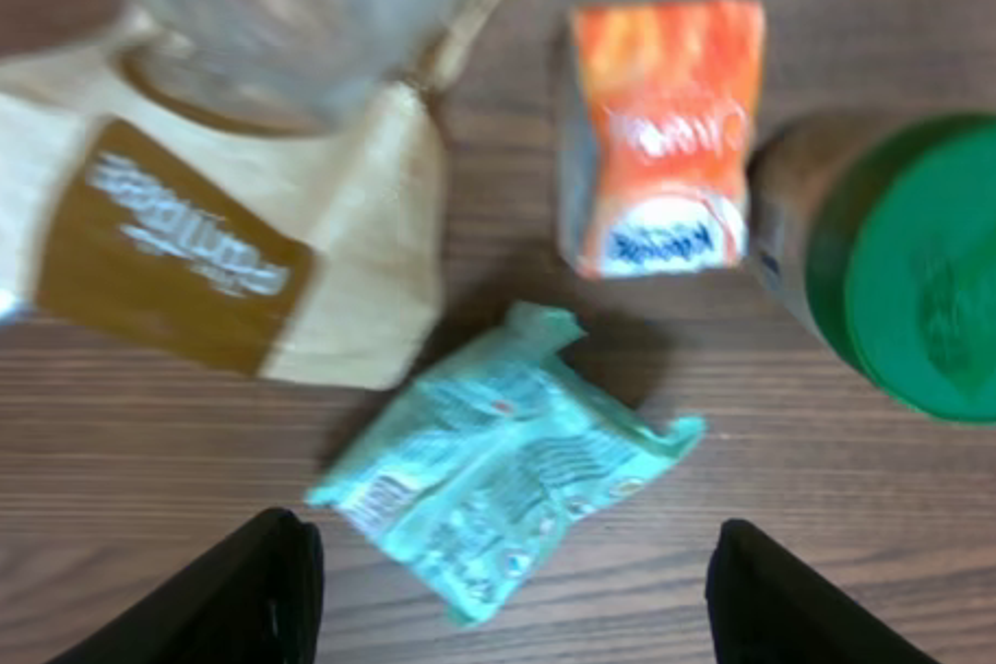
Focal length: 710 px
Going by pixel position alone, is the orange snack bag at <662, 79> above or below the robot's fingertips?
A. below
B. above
B. above

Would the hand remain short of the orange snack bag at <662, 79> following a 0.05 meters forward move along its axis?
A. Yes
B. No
A. Yes

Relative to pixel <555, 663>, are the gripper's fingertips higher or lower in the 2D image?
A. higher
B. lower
A. higher

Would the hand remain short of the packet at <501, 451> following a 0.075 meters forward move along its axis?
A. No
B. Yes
B. Yes

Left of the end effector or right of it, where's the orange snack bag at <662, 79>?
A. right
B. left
A. right

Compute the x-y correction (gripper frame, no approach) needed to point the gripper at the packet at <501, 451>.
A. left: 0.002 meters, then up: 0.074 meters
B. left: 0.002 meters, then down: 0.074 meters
B. left: 0.002 meters, then down: 0.074 meters

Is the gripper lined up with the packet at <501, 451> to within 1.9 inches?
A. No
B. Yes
A. No

